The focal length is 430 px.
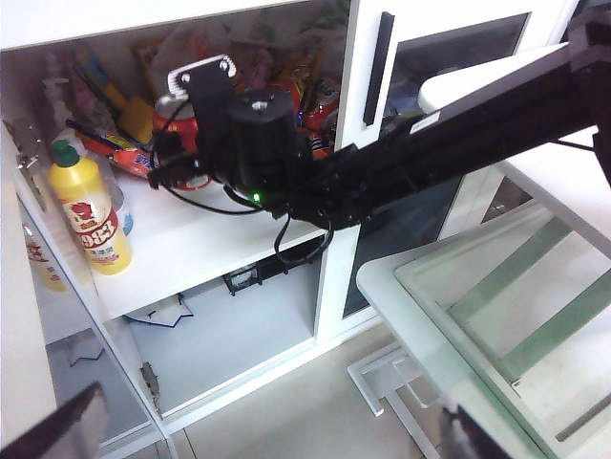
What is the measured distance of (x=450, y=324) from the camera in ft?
2.483

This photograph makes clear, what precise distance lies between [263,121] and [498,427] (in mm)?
566

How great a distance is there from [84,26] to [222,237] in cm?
42.8

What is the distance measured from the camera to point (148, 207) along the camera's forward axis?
2.586 ft

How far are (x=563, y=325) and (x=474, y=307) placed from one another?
5.40 inches

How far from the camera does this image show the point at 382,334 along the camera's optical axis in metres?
1.198

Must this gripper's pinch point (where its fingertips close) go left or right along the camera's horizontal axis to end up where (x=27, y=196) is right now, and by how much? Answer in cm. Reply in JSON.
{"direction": "left", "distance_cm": 27.4}

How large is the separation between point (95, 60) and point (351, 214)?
69.8cm

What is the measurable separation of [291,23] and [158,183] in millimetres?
656

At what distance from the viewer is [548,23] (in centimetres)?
67.6

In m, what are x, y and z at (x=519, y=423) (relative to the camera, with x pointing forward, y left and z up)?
(0.644, -0.305, -0.284)

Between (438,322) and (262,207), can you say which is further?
(438,322)

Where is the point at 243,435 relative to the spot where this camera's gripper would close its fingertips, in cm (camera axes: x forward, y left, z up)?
(91.2, 15.2, -43.5)

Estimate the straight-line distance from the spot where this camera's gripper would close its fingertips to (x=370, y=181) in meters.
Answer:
0.289

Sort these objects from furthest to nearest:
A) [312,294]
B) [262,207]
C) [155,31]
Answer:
[312,294] > [155,31] > [262,207]

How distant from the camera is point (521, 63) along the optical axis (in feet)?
2.032

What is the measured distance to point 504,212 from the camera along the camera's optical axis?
1063mm

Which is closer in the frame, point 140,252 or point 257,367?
point 140,252

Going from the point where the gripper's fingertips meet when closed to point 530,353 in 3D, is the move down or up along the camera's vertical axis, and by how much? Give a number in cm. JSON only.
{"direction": "down", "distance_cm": 15.4}

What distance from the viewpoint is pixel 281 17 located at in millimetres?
955

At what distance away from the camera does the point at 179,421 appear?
0.973 meters

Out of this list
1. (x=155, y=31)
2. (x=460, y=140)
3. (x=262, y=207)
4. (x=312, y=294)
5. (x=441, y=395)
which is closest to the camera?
(x=460, y=140)

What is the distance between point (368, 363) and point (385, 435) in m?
0.174

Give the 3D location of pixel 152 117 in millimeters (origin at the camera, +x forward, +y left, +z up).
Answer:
(833, 309, 217)

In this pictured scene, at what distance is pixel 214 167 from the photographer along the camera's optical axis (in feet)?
1.519

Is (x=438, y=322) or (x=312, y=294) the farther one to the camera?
(x=312, y=294)

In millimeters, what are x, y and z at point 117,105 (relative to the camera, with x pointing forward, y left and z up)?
(878, 395, 252)
